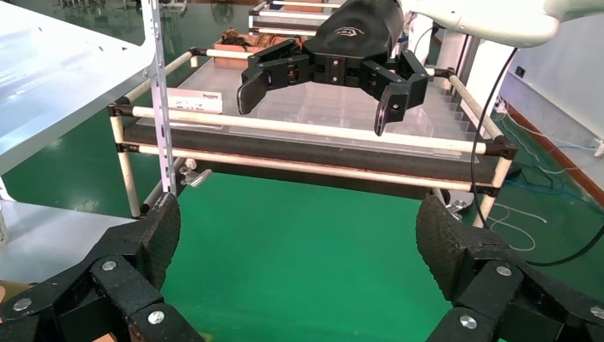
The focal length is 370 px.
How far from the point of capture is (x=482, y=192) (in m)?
0.98

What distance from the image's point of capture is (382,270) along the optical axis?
0.64m

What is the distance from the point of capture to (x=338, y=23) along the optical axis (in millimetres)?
421

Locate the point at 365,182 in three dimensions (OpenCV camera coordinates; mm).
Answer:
(171, 34, 1031)

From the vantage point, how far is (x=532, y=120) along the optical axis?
2.89 m

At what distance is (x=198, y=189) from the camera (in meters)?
0.79

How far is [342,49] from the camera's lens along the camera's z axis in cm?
37.6

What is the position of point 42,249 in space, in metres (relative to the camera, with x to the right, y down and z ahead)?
(-0.555, 0.167, 0.749)

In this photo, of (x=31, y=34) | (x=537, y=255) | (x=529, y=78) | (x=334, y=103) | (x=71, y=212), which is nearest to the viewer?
(x=31, y=34)

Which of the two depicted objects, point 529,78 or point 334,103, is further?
point 529,78

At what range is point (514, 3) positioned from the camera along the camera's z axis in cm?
50.9

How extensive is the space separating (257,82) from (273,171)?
2.284 ft

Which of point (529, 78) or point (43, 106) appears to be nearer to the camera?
point (43, 106)

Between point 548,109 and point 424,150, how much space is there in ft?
7.41

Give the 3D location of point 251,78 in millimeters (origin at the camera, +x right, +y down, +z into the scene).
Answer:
(-47, -85, 347)

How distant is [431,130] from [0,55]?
102.3 cm

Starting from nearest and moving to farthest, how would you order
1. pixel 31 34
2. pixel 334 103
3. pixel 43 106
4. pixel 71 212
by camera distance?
pixel 43 106
pixel 31 34
pixel 71 212
pixel 334 103

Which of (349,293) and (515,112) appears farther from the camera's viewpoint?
(515,112)

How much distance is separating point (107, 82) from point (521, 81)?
324.7 centimetres

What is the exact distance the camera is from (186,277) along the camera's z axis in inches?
23.04

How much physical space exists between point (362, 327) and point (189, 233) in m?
0.34

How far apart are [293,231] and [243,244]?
10.1 cm

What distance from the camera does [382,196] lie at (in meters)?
0.83
